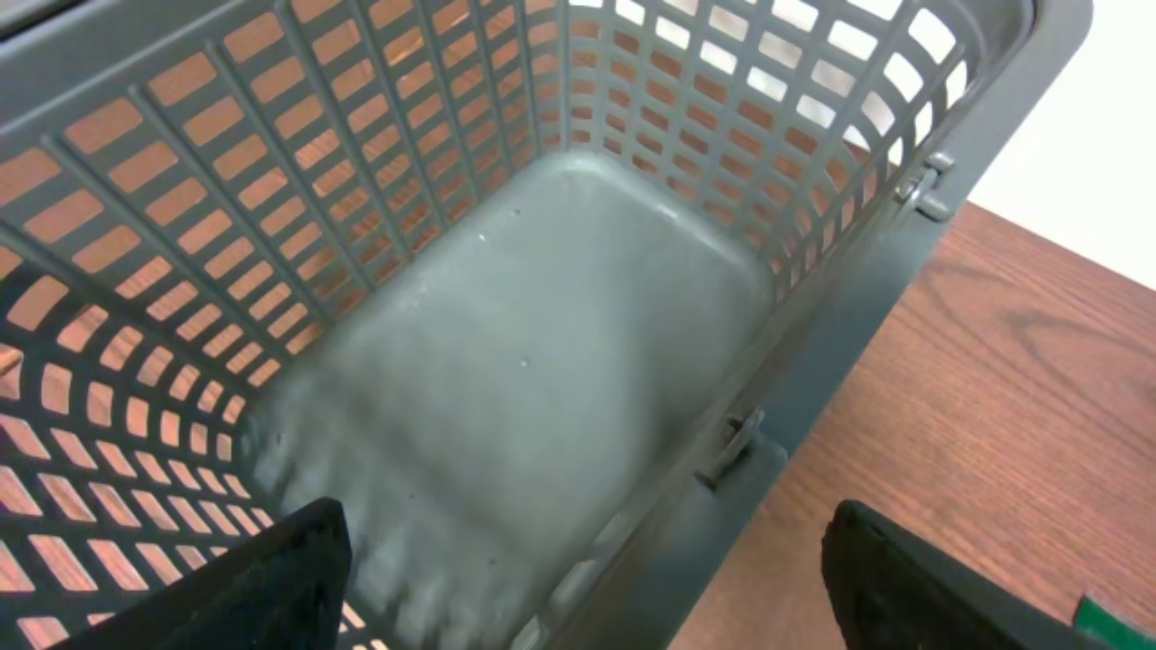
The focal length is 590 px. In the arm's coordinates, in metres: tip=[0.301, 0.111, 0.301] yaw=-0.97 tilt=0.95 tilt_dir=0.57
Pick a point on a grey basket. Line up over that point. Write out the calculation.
Grey basket: at (591, 204)
Where the gripper would land: (563, 613)
Gap right in the image ~ 0.017 m
Gap up in the image ~ 0.305 m
Image right, in the arm's axes = (cos(yaw), sin(yaw)) = (cos(-0.97), sin(-0.97)) = (0.565, -0.825)
Image up, in the arm's axes = (-sin(yaw), cos(yaw)) = (0.825, 0.565)
Move = gap right * image right + gap up * image up = 0.017 * (0.565, -0.825) + 0.305 * (0.825, 0.565) = (0.261, 0.158) m
Target = tip + move = (0.301, 0.111) + (0.261, 0.158) = (0.562, 0.269) m
Distance to move = sqrt(0.261**2 + 0.158**2) = 0.305 m
Lined up already (within 0.02 m)? 0.305 >= 0.02, so no
